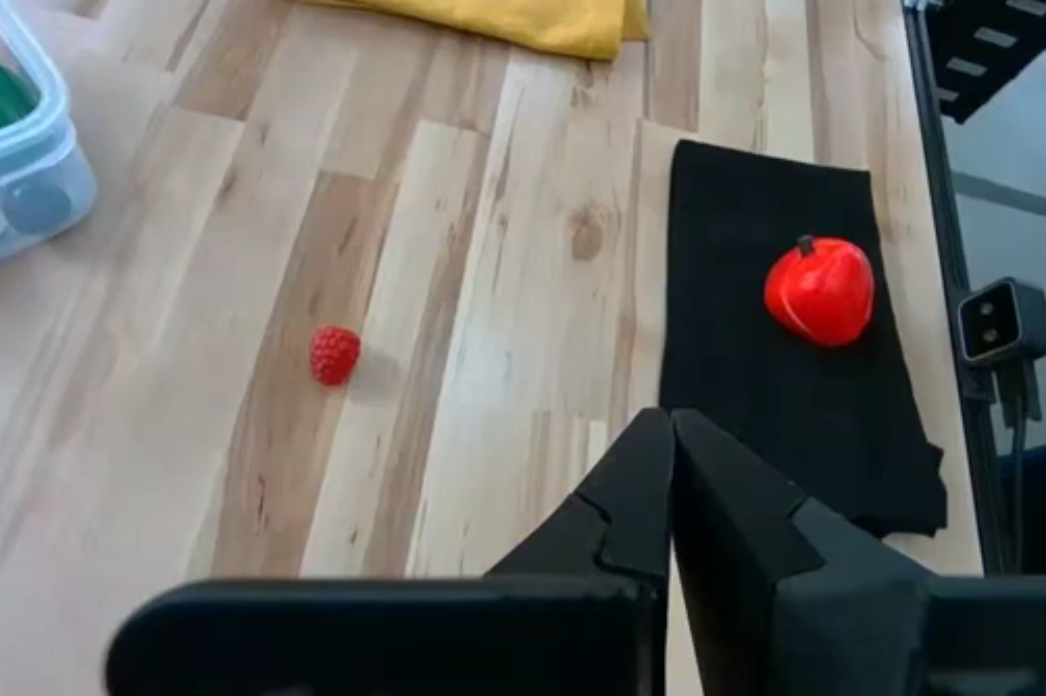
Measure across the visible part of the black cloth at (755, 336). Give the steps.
Actual size ≈ 13.9 cm
Opposite edges: (668, 332), (899, 344)
Apparent size = sqrt((899 - 668)^2 + (344 - 332)^2) = 231 px
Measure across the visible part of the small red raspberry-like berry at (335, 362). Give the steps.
Actual size ≈ 2.7 cm
Opposite edges: (335, 328), (335, 384)
Apparent size = 384 - 328 = 56 px
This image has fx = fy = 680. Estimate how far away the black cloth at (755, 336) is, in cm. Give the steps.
Distance = focal length * actual size / apparent size = 680 * 13.9 / 231 = 40.9 cm
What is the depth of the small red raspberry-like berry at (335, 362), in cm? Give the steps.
Distance = focal length * actual size / apparent size = 680 * 2.7 / 56 = 32.8 cm
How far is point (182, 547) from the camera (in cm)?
28.4
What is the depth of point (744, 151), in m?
0.441
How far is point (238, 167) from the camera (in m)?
0.360
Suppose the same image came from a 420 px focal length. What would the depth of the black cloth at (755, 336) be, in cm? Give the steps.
Distance = focal length * actual size / apparent size = 420 * 13.9 / 231 = 25.3 cm
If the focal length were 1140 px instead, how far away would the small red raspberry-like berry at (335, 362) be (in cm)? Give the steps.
Distance = focal length * actual size / apparent size = 1140 * 2.7 / 56 = 55.0 cm
